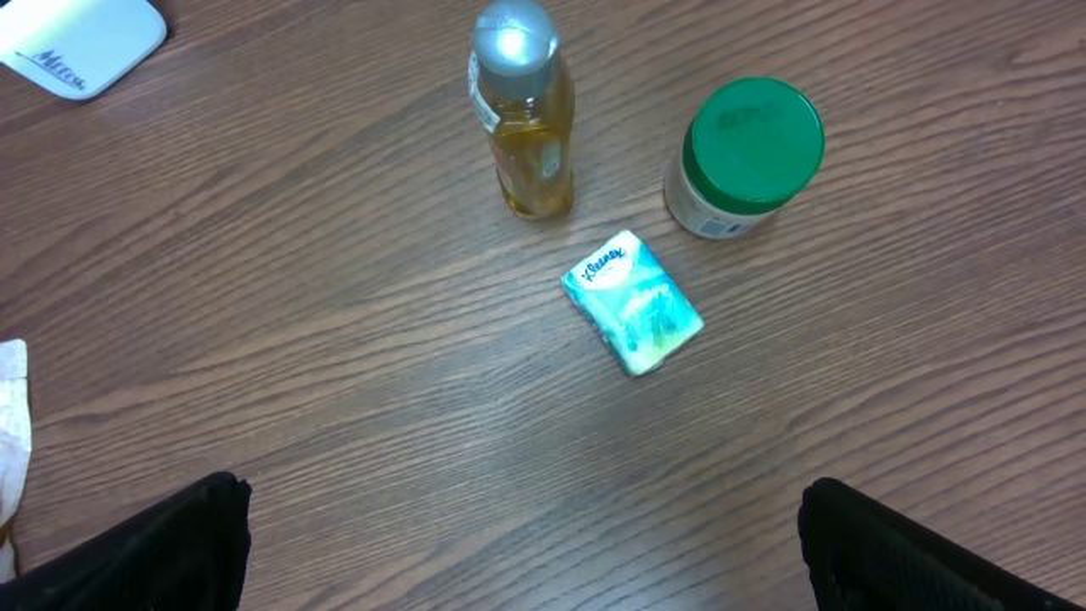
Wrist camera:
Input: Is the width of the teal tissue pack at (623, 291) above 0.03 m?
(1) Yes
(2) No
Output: 1
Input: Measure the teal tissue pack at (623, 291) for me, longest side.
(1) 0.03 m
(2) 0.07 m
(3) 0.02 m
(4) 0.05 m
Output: 2
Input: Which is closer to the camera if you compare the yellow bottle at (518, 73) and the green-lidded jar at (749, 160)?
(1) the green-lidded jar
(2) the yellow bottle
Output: 2
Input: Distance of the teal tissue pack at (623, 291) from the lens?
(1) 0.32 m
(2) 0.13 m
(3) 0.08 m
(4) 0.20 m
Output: 1
